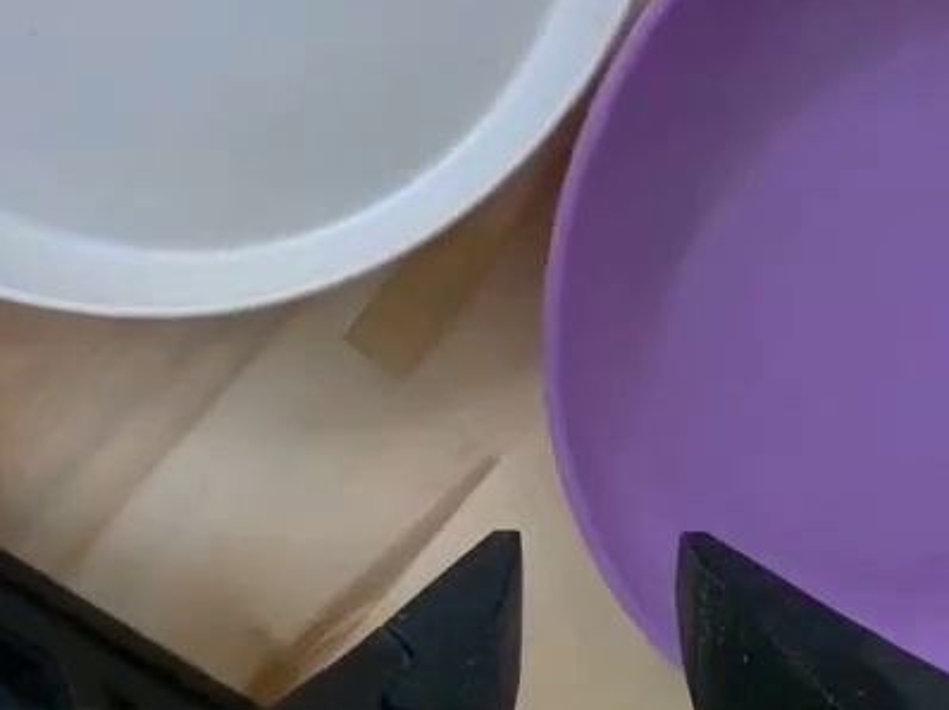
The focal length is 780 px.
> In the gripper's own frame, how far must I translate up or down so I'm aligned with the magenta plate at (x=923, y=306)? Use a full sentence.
In the gripper's frame, the vertical correction needed to align with the magenta plate at (x=923, y=306) is 2.1 cm up.
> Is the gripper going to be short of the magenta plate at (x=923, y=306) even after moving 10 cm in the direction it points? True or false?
false
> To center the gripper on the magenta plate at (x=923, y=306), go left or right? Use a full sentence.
Aligning the TCP with the magenta plate at (x=923, y=306) requires a shift to the right.
